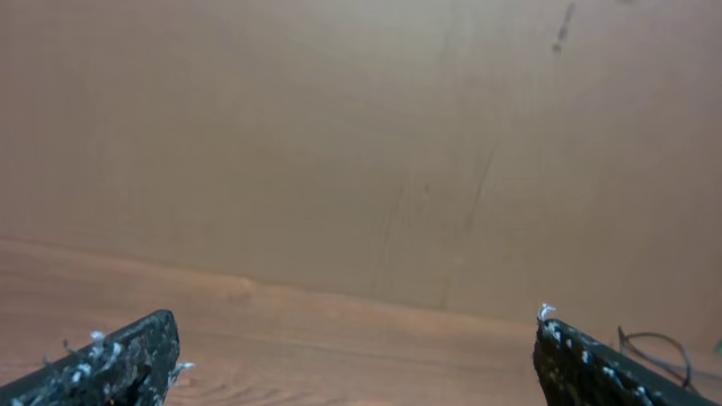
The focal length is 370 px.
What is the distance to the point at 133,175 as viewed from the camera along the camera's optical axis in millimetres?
604

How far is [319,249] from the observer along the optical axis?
0.673 meters

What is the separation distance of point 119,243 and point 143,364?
0.666 metres

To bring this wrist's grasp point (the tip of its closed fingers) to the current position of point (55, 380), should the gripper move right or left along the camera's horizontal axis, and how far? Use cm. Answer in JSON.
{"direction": "left", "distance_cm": 4.9}

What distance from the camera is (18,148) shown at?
57.5cm

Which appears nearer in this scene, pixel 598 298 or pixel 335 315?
pixel 335 315

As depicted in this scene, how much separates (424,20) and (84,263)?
2.226ft

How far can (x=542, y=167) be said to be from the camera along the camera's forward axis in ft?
2.222

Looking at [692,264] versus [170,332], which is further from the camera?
[692,264]

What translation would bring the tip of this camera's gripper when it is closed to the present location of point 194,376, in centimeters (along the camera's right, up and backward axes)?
(-19.9, -17.1, -33.6)

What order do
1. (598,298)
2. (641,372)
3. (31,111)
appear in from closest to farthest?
1. (641,372)
2. (31,111)
3. (598,298)

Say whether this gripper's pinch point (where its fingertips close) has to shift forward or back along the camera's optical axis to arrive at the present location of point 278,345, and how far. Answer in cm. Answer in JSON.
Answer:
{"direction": "forward", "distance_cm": 42.2}

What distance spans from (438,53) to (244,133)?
0.348 m

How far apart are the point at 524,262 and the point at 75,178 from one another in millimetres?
818

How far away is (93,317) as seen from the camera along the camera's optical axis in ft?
1.583

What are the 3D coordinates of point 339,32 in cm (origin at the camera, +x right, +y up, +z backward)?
(-3.8, 27.3, -58.1)

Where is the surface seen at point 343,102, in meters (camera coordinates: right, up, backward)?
(-0.032, 0.169, -0.610)

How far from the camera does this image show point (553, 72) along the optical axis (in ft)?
2.078

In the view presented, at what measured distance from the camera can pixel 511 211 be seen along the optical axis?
2.275 ft

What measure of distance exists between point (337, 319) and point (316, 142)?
30.0 centimetres

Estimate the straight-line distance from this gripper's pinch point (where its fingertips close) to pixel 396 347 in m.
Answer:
0.520

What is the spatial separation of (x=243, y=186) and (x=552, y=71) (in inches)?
22.47

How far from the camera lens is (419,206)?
67.2 centimetres

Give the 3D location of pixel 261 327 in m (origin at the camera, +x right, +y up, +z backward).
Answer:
(-0.152, -0.185, -0.546)

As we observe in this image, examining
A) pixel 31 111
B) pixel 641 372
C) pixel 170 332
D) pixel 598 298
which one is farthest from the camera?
pixel 598 298

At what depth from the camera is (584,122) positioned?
0.663 meters
